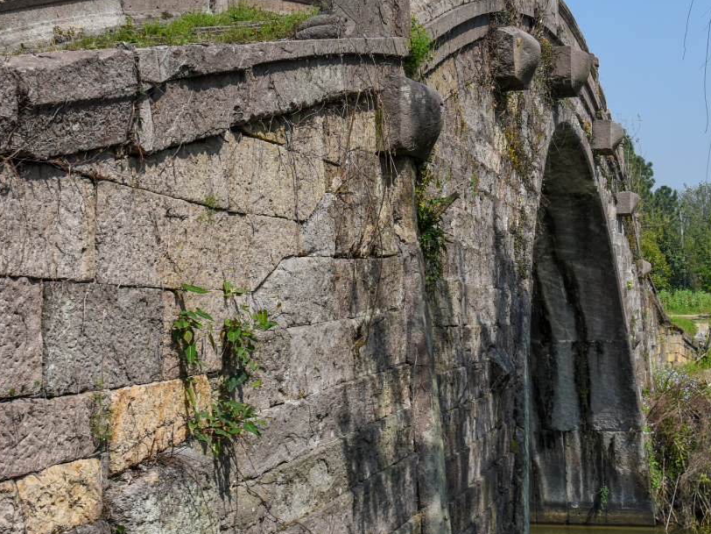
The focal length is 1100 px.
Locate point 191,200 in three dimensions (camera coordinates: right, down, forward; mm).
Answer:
(-505, -209, 3419)

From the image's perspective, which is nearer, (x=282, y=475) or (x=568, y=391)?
(x=282, y=475)

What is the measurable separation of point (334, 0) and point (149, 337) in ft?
6.44

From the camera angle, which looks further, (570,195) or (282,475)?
(570,195)

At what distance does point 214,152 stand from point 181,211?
0.87 feet

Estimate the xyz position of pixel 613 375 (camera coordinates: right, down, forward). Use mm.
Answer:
(3600, 1500, 15430)

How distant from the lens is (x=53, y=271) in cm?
283

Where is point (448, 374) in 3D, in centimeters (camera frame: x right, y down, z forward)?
(51, 58, 604)

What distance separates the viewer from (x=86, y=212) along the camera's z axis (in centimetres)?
296

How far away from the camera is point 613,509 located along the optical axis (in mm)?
16380

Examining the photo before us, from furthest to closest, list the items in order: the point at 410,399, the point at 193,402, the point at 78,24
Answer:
the point at 78,24
the point at 410,399
the point at 193,402

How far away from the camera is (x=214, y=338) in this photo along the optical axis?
11.7 ft

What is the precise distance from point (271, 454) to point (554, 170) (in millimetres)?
8482

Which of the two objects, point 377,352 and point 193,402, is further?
point 377,352

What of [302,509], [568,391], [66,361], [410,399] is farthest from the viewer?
[568,391]

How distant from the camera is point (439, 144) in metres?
5.96

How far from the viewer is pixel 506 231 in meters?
7.55

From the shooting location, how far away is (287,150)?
13.1 ft

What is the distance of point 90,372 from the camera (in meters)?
2.99

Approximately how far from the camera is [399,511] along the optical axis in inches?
194

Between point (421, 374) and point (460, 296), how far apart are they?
120 centimetres

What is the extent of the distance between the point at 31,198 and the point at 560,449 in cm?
1444

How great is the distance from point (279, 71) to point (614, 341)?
12.0 metres
